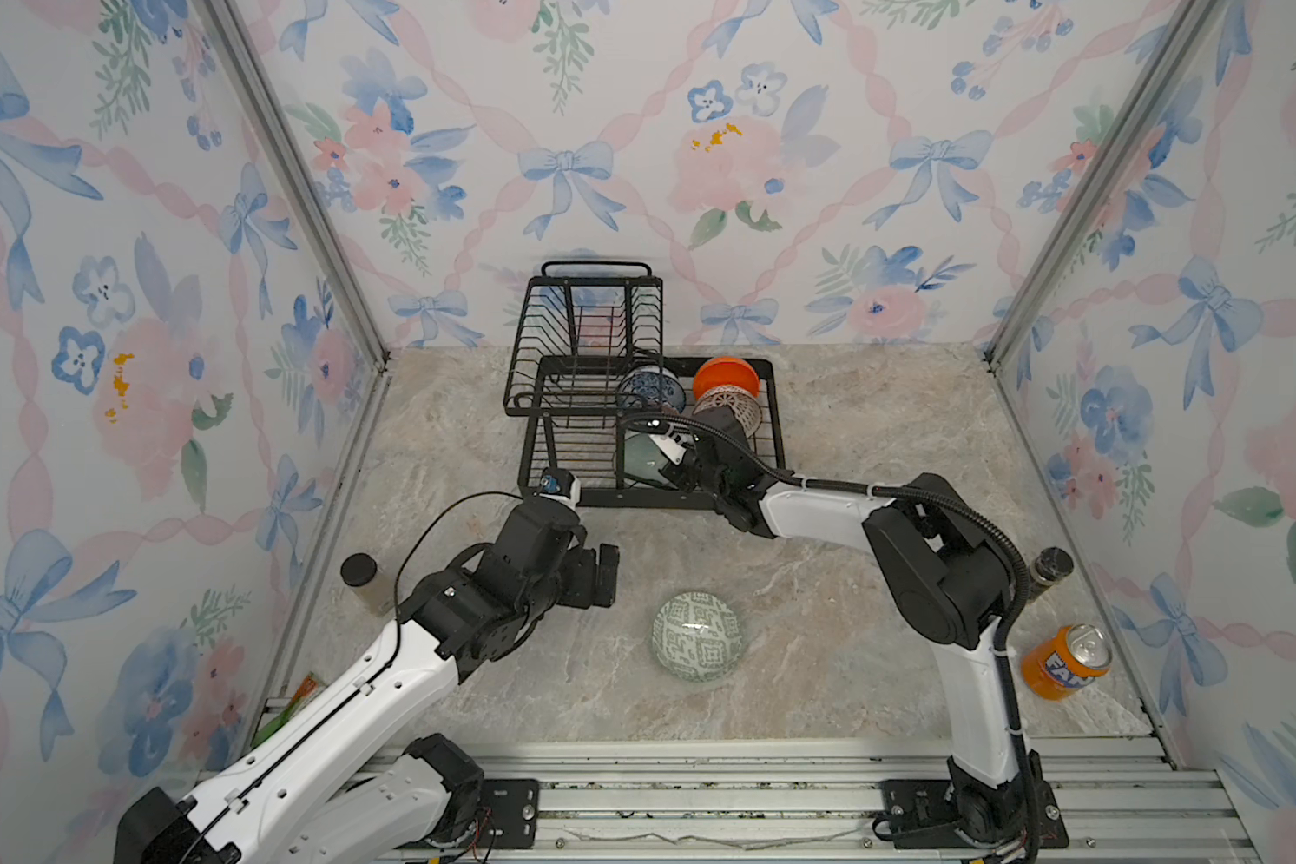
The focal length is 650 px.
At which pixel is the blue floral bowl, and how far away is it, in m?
(644, 383), 1.105 m
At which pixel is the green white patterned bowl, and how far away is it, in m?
(696, 636), 0.879 m
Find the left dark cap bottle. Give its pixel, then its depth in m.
(357, 569), 0.843 m
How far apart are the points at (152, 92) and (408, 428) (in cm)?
57.4
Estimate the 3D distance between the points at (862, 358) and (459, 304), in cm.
76.0
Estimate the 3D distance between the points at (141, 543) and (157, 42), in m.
0.546
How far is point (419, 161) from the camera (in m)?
0.969
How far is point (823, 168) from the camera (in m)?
0.989
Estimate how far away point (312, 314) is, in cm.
105.0
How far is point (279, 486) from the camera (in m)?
0.949
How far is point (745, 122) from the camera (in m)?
0.937
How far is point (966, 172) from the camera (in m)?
0.990
